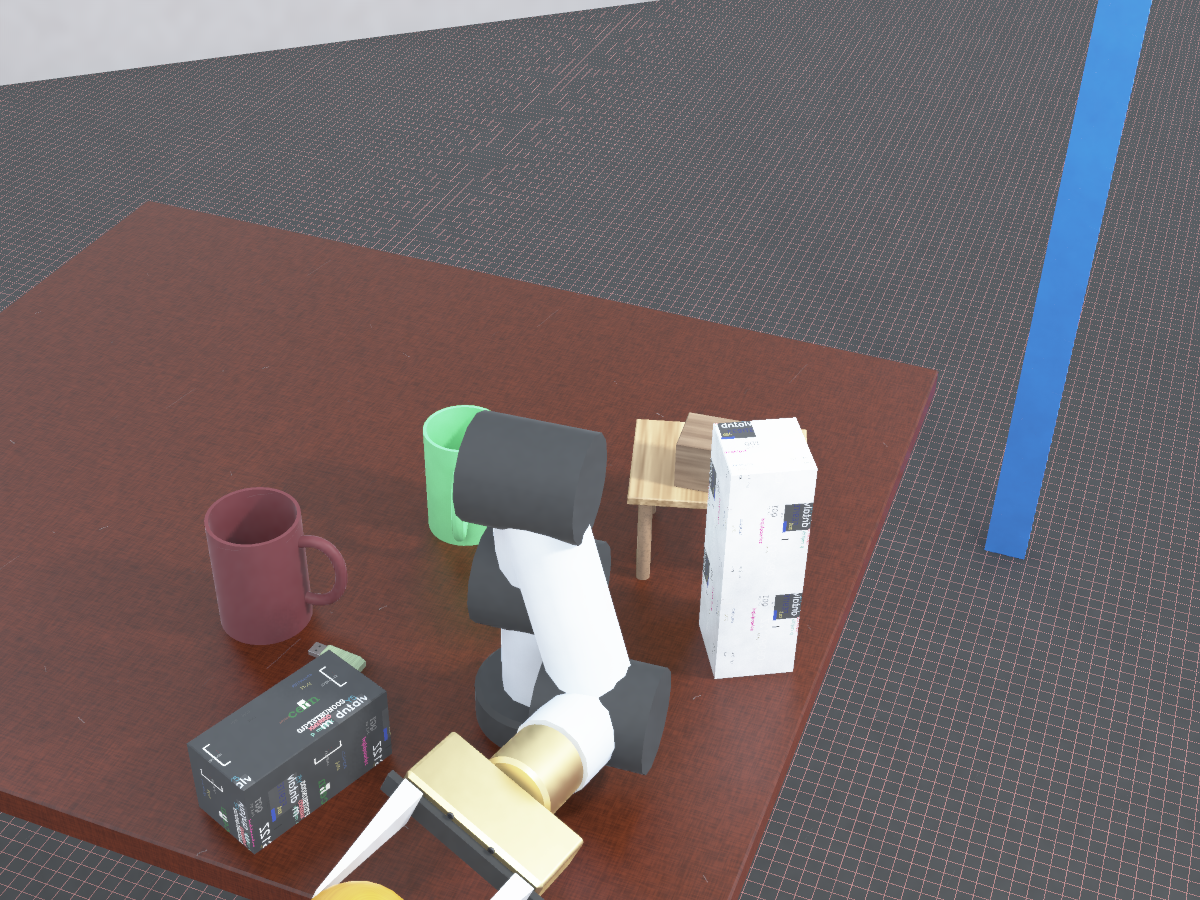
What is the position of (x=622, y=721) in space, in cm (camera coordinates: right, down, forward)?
(1.6, 19.0, 111.8)

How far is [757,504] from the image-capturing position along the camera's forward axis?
1.18 meters

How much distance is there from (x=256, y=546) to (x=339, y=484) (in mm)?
240

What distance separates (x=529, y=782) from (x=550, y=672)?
0.10m

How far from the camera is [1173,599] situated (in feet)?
8.18

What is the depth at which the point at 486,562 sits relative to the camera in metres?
1.15

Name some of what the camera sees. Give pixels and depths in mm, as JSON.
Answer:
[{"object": "mug", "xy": [265, 571], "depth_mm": 1267}]

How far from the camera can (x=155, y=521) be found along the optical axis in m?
1.44

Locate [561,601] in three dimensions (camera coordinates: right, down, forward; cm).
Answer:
(-2.6, 10.4, 109.8)

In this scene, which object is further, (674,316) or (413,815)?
(674,316)

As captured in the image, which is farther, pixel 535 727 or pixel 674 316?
pixel 674 316

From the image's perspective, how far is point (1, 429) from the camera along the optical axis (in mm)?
1545

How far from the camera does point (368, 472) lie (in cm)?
150.0

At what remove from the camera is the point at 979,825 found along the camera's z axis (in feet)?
6.98

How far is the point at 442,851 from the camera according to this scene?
1.15m

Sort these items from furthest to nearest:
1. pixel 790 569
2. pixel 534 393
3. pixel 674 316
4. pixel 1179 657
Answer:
pixel 1179 657 → pixel 674 316 → pixel 534 393 → pixel 790 569

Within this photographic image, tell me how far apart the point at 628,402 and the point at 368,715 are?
1.731 feet

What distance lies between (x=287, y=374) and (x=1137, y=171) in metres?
2.63
